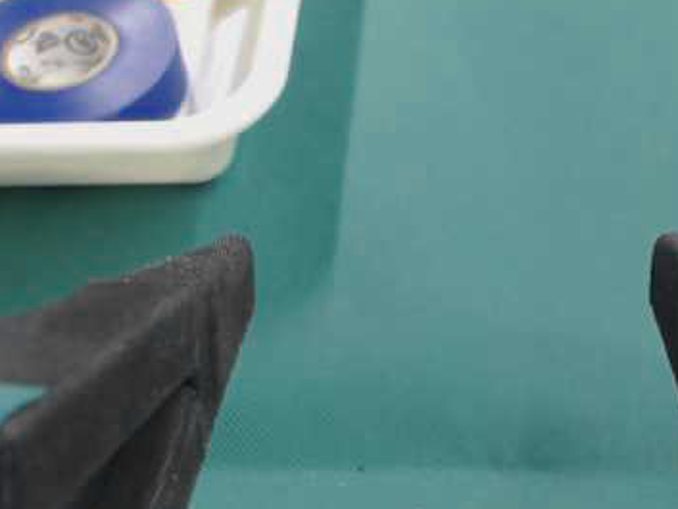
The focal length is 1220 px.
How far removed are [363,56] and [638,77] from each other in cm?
9.1

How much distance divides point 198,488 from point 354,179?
0.111 m

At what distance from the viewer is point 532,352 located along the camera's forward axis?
1.055 feet

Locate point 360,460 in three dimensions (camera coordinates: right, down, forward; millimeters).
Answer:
(5, 51, 306)

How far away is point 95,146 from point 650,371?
0.159 m

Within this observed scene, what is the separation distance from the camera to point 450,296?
1.104 feet

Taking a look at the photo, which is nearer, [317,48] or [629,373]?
[629,373]

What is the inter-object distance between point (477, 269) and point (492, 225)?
0.057ft

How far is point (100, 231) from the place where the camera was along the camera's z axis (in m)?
0.367

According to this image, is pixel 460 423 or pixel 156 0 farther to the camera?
pixel 156 0

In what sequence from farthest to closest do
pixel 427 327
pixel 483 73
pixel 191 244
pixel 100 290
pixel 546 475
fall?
1. pixel 483 73
2. pixel 191 244
3. pixel 427 327
4. pixel 546 475
5. pixel 100 290

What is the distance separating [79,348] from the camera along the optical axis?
12.0 centimetres

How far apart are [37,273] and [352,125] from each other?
10.6 centimetres

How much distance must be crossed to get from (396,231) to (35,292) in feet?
0.342

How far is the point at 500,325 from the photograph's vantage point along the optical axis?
32.9cm

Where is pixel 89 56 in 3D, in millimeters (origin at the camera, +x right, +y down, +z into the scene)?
(-80, -63, 395)

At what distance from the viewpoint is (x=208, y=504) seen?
0.990ft

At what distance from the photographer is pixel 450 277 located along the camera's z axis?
34.1 cm

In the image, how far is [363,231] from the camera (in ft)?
1.168

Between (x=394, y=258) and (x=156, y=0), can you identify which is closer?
(x=394, y=258)

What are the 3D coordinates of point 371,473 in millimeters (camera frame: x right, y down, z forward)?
(8, 54, 303)

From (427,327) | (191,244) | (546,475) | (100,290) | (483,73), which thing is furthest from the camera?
(483,73)

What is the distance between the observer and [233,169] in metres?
0.378
